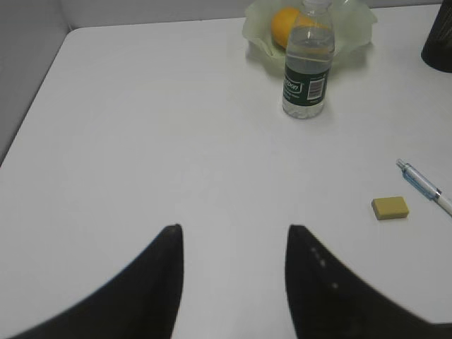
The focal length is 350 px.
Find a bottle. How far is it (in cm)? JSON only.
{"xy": [309, 51], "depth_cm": 41.6}
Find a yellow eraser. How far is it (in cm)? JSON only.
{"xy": [393, 207], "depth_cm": 37.9}
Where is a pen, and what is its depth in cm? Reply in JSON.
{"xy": [417, 179], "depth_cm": 40.4}
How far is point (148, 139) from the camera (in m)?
0.480
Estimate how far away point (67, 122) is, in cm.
51.1
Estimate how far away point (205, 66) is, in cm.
58.3
